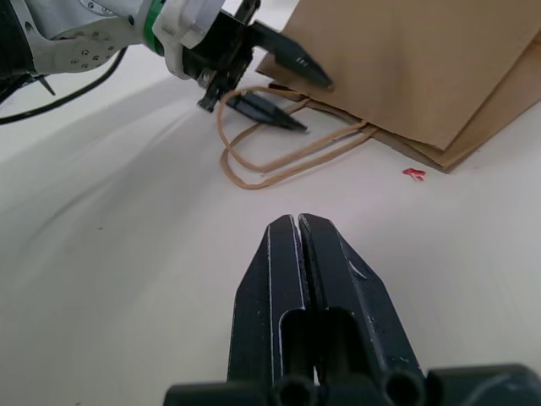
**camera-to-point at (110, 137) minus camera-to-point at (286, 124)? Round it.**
2 in

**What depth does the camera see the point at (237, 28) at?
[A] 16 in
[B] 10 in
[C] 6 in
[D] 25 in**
B

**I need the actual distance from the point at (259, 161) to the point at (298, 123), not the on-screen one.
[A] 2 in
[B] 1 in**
A

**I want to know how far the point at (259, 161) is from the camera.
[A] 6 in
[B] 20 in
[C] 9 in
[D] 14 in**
C

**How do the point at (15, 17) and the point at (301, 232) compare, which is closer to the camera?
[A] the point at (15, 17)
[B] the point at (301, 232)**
B

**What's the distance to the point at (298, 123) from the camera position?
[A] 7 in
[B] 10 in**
B

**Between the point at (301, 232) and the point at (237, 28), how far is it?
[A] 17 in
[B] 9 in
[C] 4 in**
B

